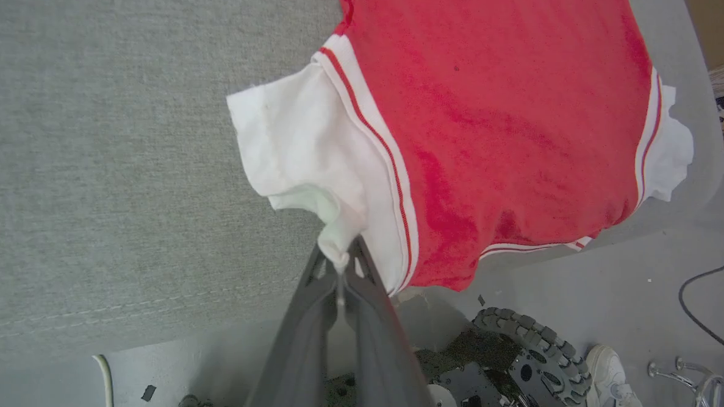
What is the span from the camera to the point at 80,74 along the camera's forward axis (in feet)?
0.393

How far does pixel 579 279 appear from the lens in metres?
0.768

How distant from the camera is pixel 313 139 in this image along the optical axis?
0.143m

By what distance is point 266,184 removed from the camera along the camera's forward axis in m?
0.137

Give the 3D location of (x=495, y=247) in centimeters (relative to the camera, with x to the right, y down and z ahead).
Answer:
(9.6, 3.2, 21.6)

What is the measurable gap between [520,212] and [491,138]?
5.8cm

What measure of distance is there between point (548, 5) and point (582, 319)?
813 mm

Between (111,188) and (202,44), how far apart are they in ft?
0.259

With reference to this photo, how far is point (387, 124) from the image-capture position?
0.172m

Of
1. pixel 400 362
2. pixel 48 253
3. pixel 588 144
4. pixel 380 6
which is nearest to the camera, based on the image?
pixel 400 362

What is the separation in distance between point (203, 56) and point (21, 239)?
0.365 ft

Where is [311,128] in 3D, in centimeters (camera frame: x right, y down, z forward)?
(-2.4, -3.6, 14.4)

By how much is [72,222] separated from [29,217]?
0.015 m

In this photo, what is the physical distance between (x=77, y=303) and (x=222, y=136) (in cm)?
9.9

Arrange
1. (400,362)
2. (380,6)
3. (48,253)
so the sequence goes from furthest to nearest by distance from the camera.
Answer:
(380,6), (48,253), (400,362)

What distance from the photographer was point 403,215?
0.174 meters

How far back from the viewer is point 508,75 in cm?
21.7

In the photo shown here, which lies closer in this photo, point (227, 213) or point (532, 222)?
point (227, 213)

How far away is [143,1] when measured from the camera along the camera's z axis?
0.131m

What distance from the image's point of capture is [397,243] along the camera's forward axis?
170mm

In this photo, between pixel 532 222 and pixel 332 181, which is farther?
pixel 532 222

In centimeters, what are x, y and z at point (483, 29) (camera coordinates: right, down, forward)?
(8.3, -11.9, 20.8)

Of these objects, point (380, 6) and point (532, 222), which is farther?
point (532, 222)
